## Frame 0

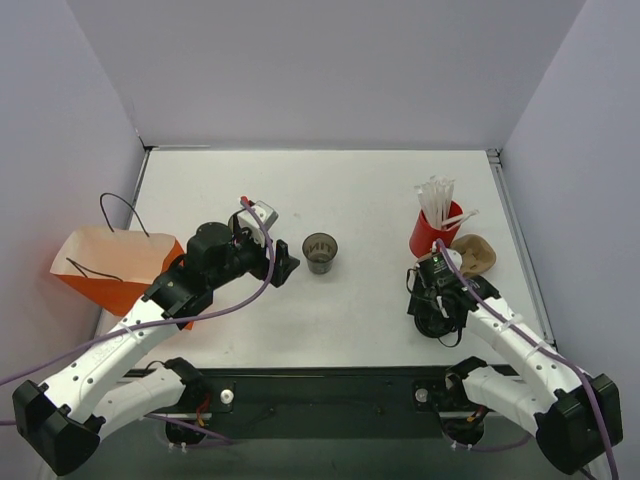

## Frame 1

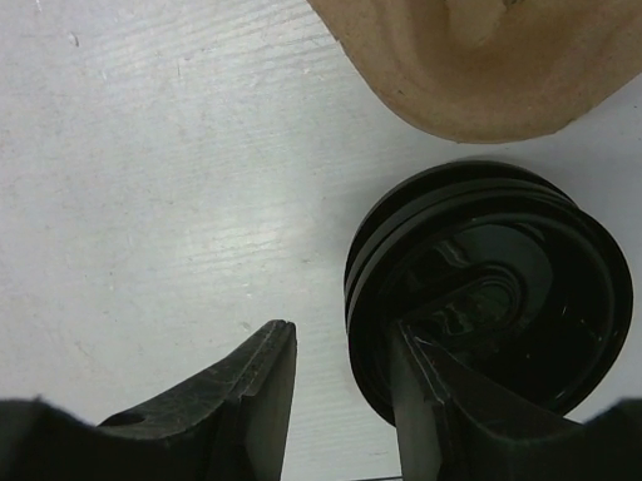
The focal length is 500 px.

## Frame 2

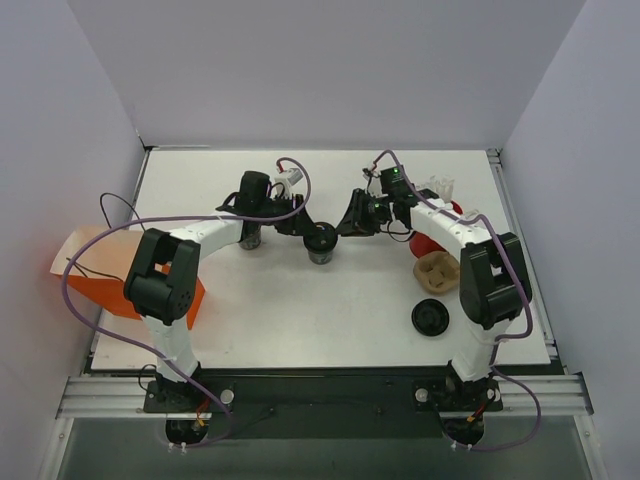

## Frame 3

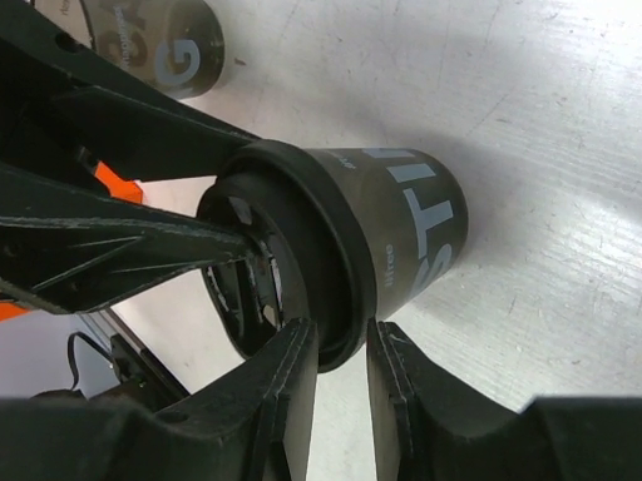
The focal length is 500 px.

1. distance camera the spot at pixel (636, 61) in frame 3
165 millimeters, roughly.
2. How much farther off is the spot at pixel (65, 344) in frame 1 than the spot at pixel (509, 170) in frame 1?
About 78 millimeters.
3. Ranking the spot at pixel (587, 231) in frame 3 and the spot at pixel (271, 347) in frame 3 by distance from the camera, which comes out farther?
Probably the spot at pixel (587, 231) in frame 3.
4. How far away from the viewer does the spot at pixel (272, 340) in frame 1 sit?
The spot at pixel (272, 340) in frame 1 sits about 118 millimeters away.
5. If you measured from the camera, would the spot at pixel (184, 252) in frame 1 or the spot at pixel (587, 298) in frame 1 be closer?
Should be the spot at pixel (587, 298) in frame 1.
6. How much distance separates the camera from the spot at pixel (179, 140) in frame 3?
Its depth is about 194 millimeters.
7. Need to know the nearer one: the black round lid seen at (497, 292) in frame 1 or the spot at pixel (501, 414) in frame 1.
The spot at pixel (501, 414) in frame 1 is closest.
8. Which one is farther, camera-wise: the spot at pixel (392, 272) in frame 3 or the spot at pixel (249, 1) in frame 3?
The spot at pixel (249, 1) in frame 3 sits farther back.
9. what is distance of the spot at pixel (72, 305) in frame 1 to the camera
I'd say 230 millimeters.
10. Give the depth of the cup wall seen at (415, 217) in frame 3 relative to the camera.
It's roughly 189 millimeters from the lens.
